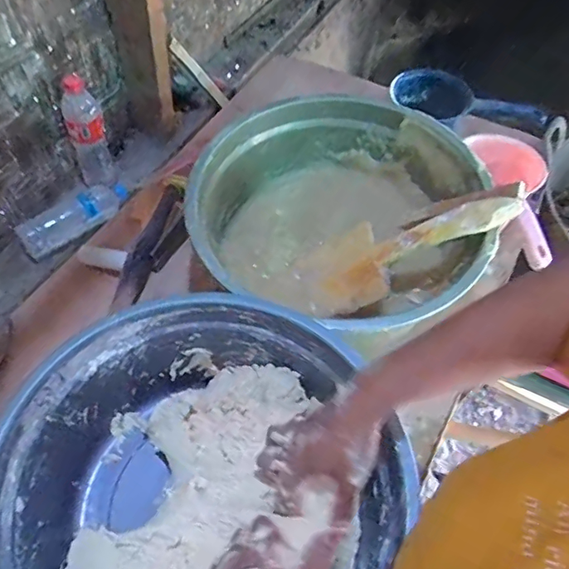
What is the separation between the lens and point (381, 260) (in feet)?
2.23

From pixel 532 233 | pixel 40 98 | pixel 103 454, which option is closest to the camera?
pixel 103 454

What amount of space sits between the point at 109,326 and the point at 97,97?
66.0 cm

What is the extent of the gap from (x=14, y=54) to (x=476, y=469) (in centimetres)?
90.2

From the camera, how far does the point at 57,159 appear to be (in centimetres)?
97.6

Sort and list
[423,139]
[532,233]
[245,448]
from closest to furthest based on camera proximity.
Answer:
1. [245,448]
2. [532,233]
3. [423,139]

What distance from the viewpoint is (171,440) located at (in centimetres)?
59.7

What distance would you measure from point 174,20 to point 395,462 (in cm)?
104.7

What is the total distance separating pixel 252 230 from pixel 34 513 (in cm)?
49.6

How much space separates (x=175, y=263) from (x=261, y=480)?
0.43 metres

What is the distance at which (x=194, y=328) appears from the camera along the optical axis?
0.60 meters

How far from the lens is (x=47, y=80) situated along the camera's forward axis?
34.71 inches

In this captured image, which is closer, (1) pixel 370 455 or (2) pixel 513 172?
(1) pixel 370 455

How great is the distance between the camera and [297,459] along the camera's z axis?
0.44m

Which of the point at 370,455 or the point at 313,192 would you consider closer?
the point at 370,455

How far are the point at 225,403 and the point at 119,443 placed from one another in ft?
0.54

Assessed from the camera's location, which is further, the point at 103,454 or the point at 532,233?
the point at 532,233

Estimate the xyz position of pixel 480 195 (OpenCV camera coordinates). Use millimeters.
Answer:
(256, -115, 660)

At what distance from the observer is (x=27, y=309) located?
29.95 inches

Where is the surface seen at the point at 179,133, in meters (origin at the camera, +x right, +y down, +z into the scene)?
(-0.247, -0.353, 1.147)

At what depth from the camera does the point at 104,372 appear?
0.57 m

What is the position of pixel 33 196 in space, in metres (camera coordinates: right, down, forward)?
(-0.501, -0.175, 0.955)

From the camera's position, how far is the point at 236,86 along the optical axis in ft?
4.20
